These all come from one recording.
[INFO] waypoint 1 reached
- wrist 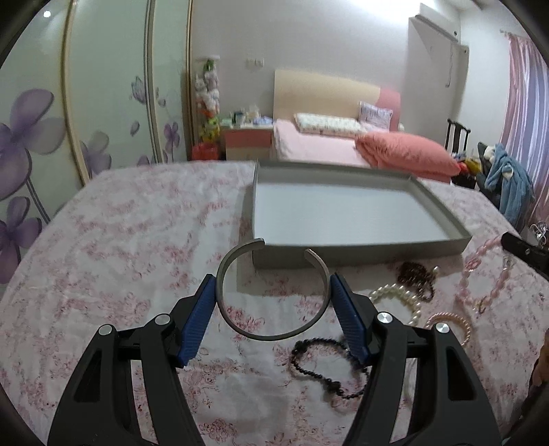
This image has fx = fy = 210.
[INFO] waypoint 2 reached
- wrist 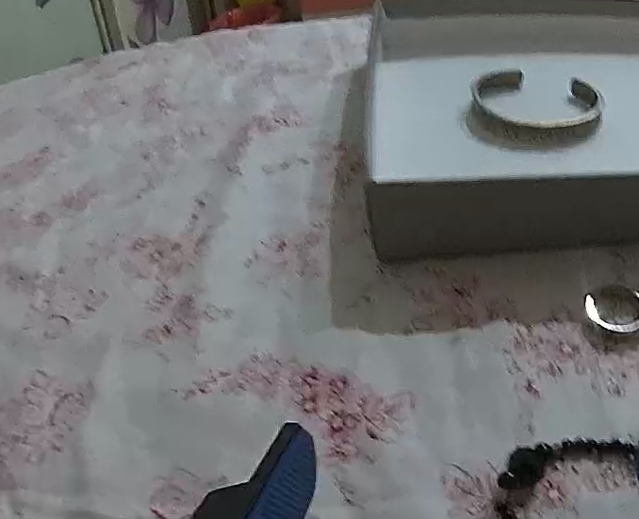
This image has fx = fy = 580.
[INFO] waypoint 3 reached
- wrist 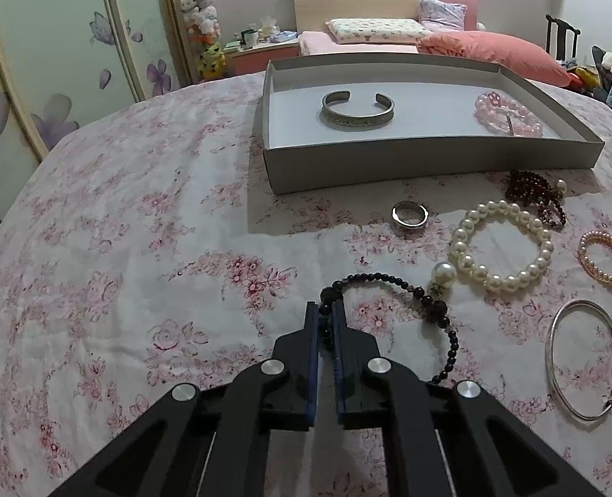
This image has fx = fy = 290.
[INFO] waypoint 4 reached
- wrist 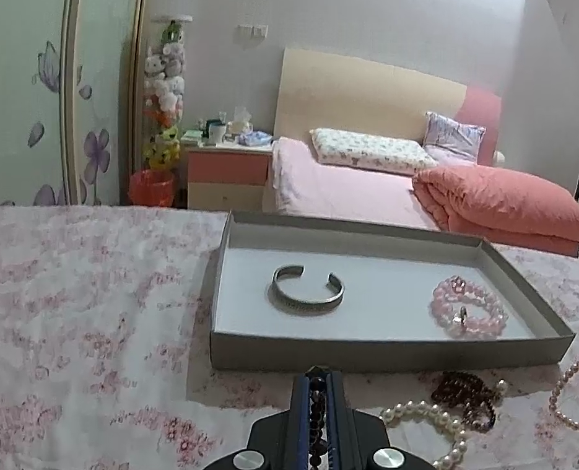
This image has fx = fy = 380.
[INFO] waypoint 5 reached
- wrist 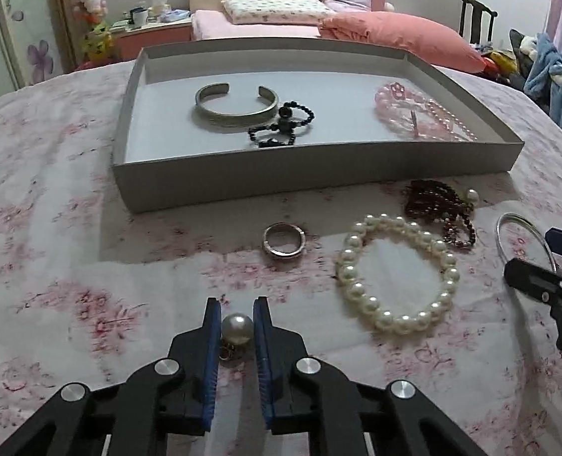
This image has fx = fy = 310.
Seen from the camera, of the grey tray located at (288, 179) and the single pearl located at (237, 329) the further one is the grey tray.
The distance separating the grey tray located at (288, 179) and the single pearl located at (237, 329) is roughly 86 millimeters.
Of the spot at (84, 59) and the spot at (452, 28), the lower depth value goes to the spot at (84, 59).
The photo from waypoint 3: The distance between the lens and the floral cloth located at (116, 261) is 161 millimeters.
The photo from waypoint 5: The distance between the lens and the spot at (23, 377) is 87 millimeters.
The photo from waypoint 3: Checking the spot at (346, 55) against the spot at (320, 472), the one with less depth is the spot at (320, 472).
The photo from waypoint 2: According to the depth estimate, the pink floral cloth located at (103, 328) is 209 millimeters from the camera.
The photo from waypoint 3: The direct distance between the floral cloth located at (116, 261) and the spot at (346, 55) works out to 312 millimeters.
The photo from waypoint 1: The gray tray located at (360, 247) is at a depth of 198 millimeters.
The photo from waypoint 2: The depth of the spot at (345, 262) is 211 millimeters.
